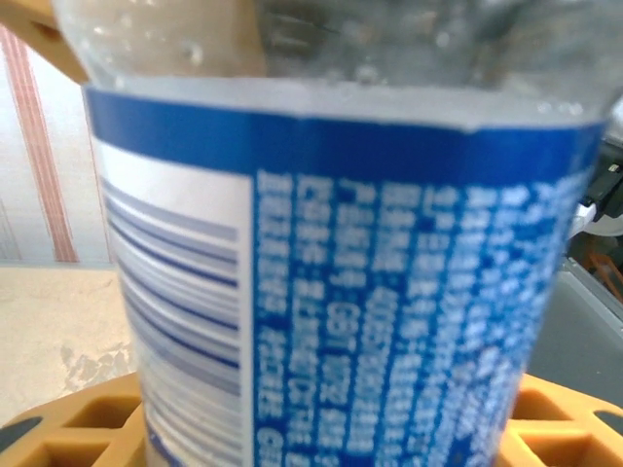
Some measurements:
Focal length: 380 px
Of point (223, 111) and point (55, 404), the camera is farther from point (55, 404).
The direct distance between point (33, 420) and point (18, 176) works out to 650 mm.
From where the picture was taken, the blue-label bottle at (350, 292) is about 47 mm away.
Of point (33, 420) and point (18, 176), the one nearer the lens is point (33, 420).
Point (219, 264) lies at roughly 49 mm from the camera.
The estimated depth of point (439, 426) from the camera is 51 mm.
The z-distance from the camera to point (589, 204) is 369 mm.
